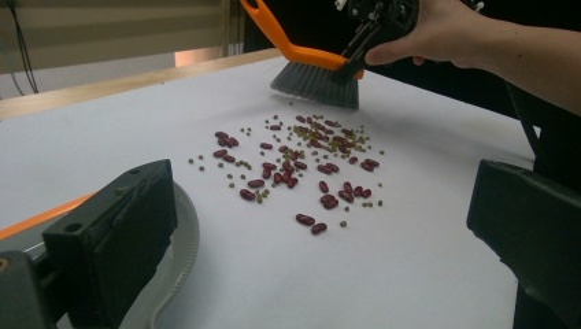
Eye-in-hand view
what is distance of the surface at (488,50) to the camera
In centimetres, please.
The surface at (488,50) sits about 32.4 centimetres away.
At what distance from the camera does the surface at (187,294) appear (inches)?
The camera is 7.5 inches from the surface at (187,294).
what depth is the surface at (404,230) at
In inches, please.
Approximately 10.4 inches.
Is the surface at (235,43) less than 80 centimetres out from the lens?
no
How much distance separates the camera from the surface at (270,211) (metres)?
Roughly 0.263 metres.
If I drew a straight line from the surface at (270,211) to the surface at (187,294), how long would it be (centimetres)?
They're about 9.7 centimetres apart.
